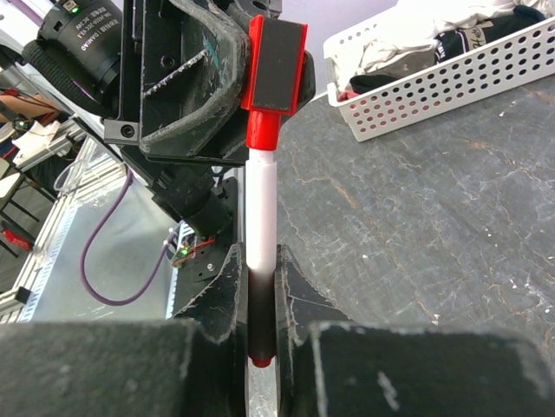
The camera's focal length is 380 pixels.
the point at (499, 193) depth estimate: 41.6 cm
depth reading for the point at (6, 131): 137.0 cm
depth diff the point at (279, 166) - the point at (550, 158): 21.8 cm
camera-to-point at (421, 32) distance: 52.2 cm
viewer distance to the point at (408, 172): 49.5 cm
d(the point at (6, 131), the point at (550, 158)): 164.2 cm
estimated depth of the point at (99, 98): 24.1 cm
